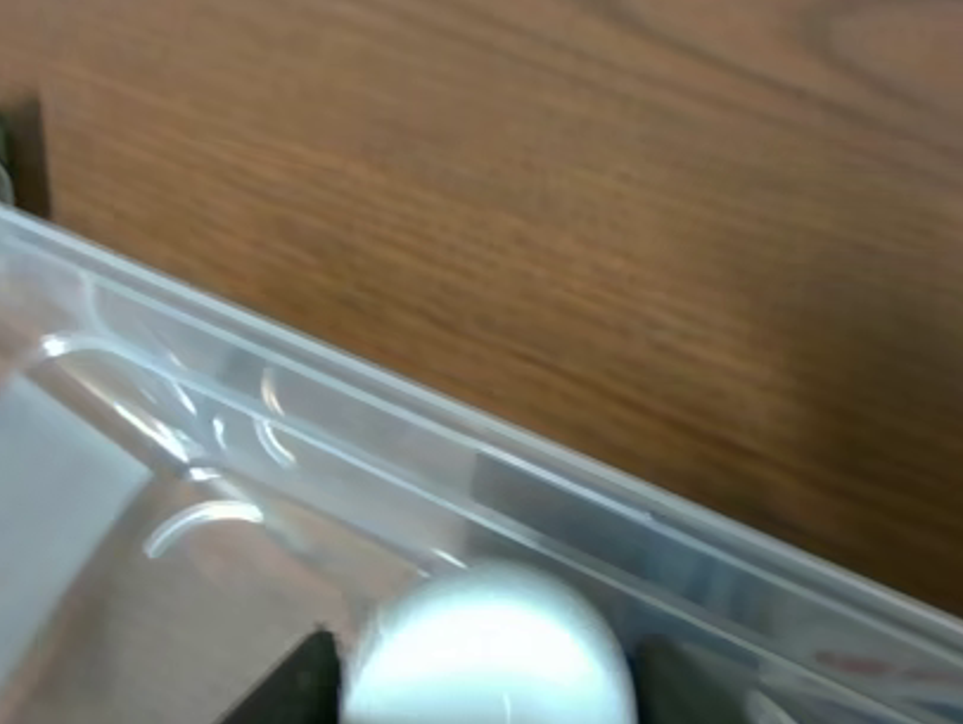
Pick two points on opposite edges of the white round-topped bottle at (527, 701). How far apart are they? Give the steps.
True size ≈ 3.0 cm
Edge pixels: (345, 701), (634, 701)
Size in pixels = 634 − 345 = 289 px
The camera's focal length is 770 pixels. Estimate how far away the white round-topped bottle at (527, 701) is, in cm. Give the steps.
Depth = focal length × true size ÷ size in pixels = 770 × 3.0 ÷ 289 = 8.0 cm
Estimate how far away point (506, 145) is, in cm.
24.7
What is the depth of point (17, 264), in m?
0.122
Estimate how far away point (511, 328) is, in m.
0.220
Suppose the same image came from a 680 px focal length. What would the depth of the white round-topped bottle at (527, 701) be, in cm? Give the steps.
Depth = focal length × true size ÷ size in pixels = 680 × 3.0 ÷ 289 = 7.1 cm
